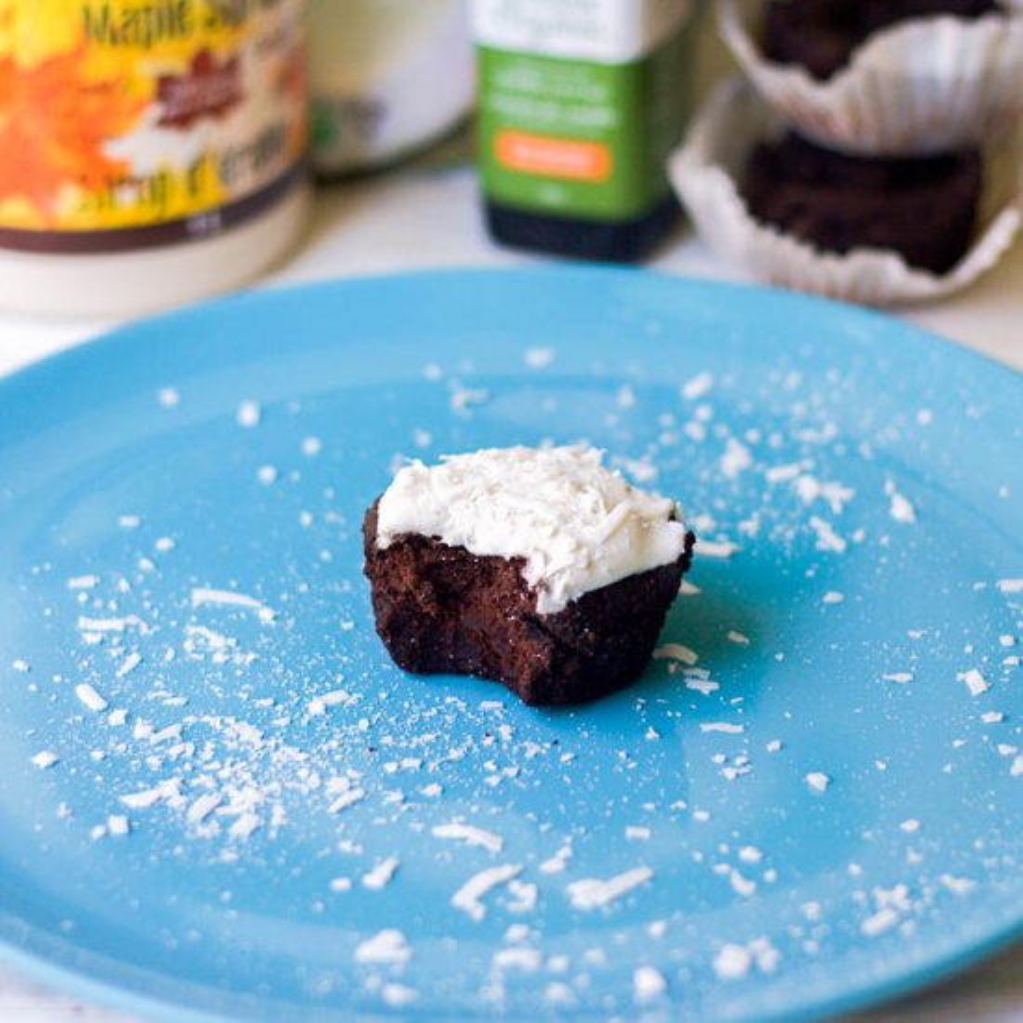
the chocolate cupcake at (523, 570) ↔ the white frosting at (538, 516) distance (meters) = 0.010
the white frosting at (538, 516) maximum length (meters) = 0.053
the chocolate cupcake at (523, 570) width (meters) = 0.055
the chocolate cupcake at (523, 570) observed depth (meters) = 0.504
